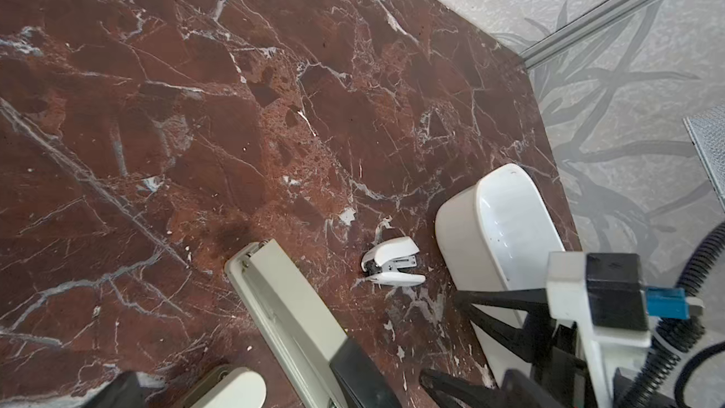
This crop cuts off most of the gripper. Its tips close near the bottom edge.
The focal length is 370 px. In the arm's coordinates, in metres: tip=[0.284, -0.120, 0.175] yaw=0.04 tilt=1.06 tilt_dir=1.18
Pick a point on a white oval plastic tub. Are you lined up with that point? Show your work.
White oval plastic tub: pixel (457, 228)
Going straight down, the gripper lands at: (141, 383)
Error right in the picture ≈ 0.276 m
Error up in the picture ≈ 0.129 m
Picture right, in the arm's axes = (cos(yaw), sin(yaw)) = (cos(0.04), sin(0.04)) = (0.999, 0.040)
Picture up, in the arm's axes = (-sin(yaw), cos(yaw)) = (-0.040, 0.999)
Move = error right · picture right + error up · picture up = 0.276 · (0.999, 0.040) + 0.129 · (-0.040, 0.999) = (0.271, 0.140) m
Goal = tip + move = (0.284, -0.120) + (0.271, 0.140) = (0.555, 0.020) m
Length of the move = √(0.271² + 0.140²) = 0.305 m
Lined up (within 0.02 m)? 0.305 ≥ 0.02, so no
